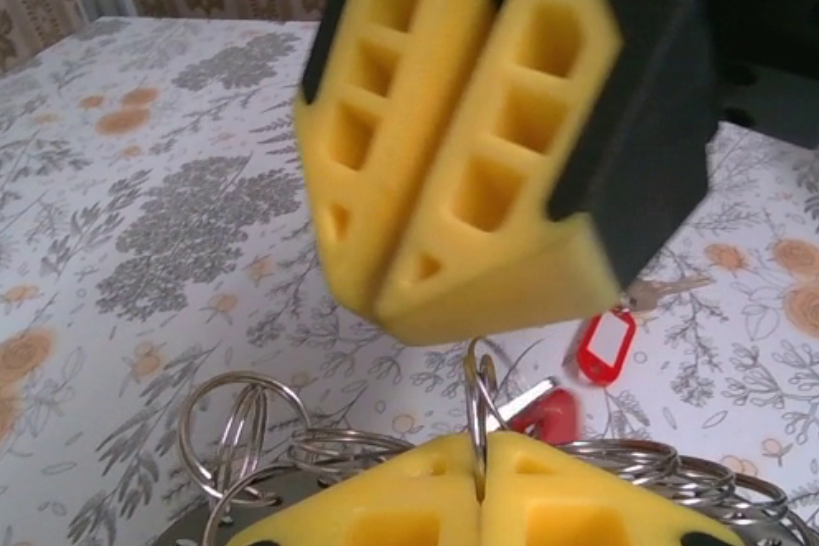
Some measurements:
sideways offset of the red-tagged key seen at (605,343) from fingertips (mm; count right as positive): 61
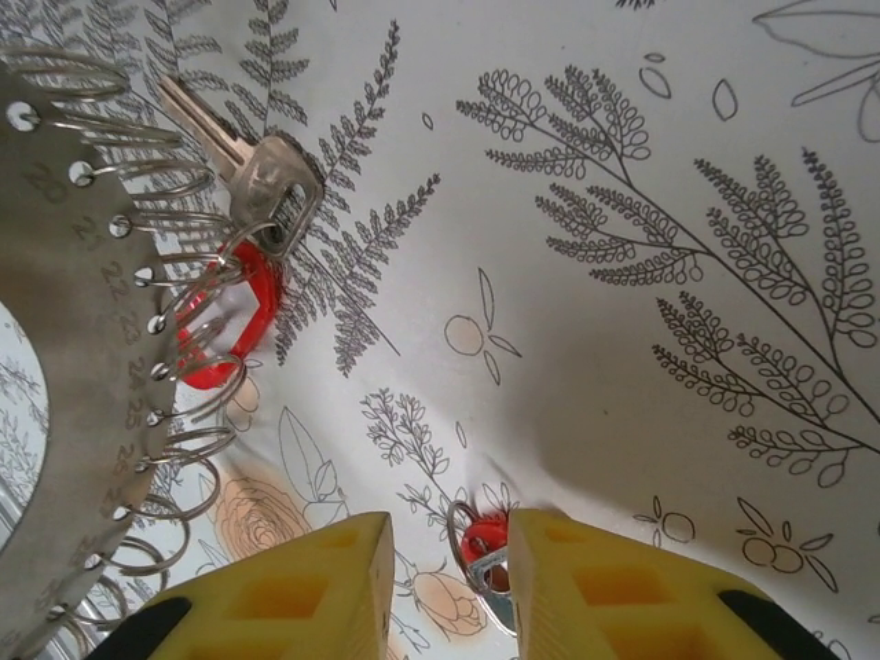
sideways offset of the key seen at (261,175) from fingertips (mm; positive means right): -41
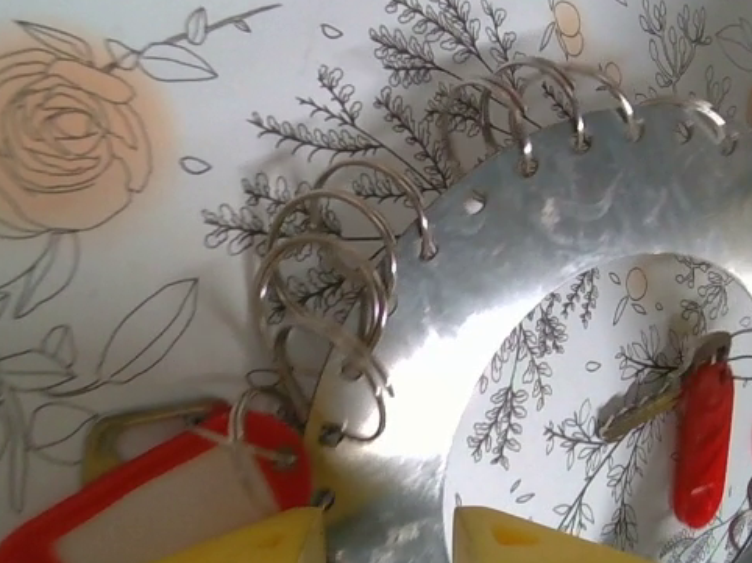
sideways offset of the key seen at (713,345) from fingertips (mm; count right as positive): 99
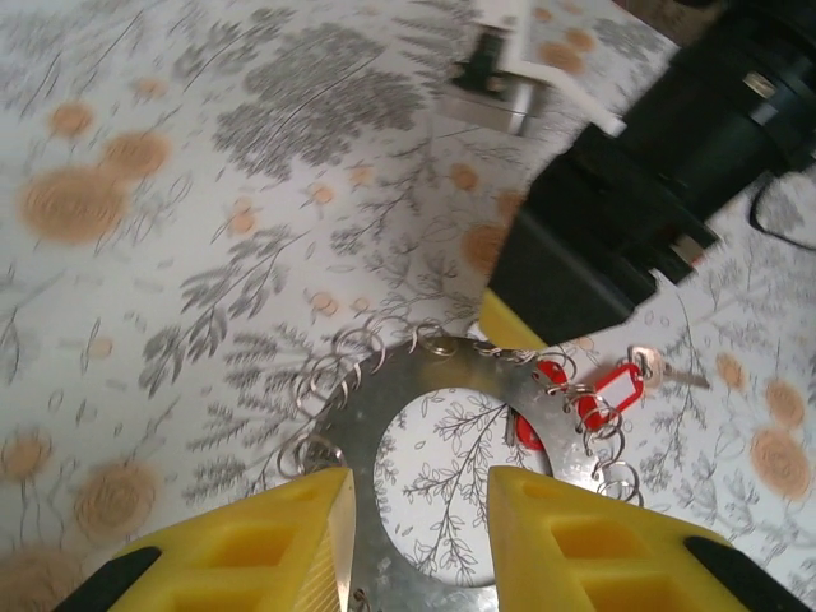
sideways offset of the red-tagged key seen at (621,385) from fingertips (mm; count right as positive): 111
